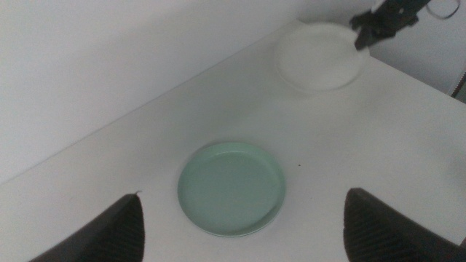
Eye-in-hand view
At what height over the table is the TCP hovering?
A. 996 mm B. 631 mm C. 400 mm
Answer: C
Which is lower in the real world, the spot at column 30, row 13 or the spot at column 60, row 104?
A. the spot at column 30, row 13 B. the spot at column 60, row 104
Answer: B
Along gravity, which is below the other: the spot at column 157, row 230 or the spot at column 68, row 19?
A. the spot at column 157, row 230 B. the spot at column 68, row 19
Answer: A
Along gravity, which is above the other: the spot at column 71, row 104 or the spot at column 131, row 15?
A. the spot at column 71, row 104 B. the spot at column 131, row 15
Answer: B
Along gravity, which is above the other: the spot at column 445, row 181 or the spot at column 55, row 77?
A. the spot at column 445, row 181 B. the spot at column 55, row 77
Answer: B
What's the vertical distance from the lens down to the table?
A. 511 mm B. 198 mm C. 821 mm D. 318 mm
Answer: A
